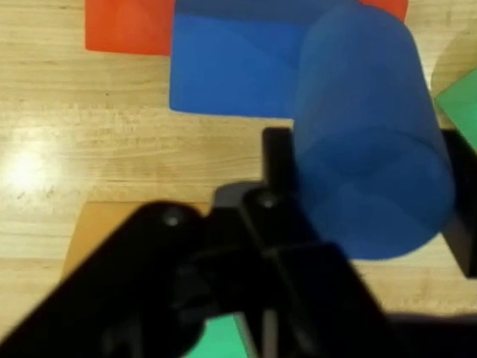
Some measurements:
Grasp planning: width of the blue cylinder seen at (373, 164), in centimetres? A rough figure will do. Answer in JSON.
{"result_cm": 4}
